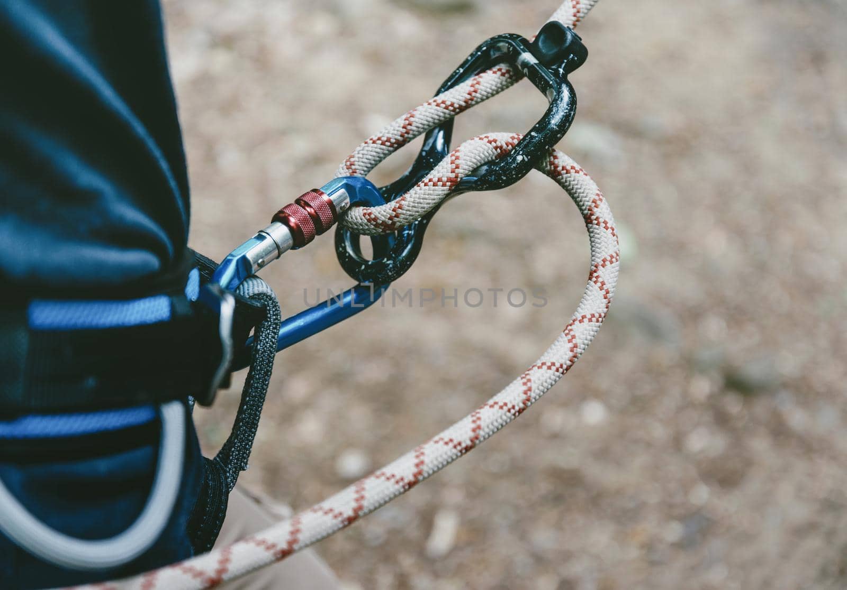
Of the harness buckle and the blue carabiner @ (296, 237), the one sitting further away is the blue carabiner.
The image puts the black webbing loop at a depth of 0.360 meters.
